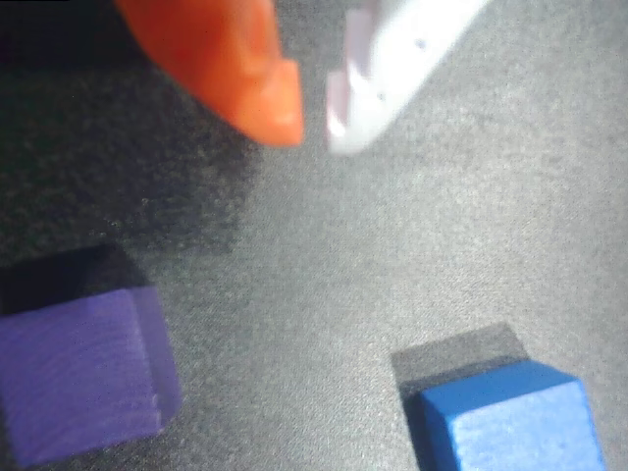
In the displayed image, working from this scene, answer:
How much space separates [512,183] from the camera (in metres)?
0.160

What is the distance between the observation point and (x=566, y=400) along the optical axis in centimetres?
13.4

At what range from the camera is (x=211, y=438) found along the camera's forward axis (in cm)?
14.7

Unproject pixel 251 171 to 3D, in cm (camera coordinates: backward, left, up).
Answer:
(-15.1, 2.0, 1.4)

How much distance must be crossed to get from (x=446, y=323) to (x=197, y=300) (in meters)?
0.059

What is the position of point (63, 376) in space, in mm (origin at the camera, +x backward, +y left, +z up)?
(-119, 52, -27)

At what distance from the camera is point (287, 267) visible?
0.498 ft

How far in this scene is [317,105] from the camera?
0.500 feet

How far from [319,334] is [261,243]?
0.083ft

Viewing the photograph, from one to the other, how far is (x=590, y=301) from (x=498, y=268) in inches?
1.02

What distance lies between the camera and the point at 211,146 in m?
0.149

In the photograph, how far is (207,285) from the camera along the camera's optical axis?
0.486 feet

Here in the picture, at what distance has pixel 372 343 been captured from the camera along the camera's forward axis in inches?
6.01

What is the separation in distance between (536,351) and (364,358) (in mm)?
43

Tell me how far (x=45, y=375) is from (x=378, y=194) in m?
0.083

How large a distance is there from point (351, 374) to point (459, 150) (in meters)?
0.060

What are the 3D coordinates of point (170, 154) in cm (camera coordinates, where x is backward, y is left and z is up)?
(-14.8, 3.9, 1.8)

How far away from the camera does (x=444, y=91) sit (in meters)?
0.157
